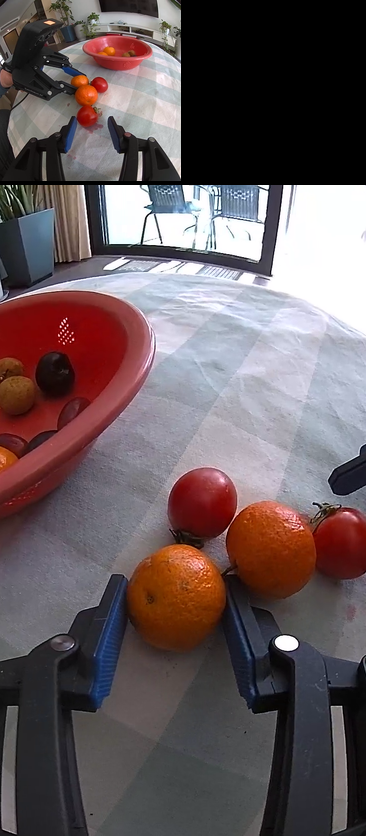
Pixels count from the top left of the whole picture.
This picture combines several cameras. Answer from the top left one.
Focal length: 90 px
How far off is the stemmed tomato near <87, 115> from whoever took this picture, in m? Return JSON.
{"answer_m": 0.117}

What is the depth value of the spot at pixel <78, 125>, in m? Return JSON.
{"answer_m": 0.136}

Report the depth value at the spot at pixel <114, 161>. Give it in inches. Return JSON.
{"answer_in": 3.4}

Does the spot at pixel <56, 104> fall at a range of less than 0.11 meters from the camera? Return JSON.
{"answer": false}

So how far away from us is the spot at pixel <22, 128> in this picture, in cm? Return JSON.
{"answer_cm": 14.1}

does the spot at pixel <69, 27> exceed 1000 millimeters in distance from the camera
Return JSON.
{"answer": true}

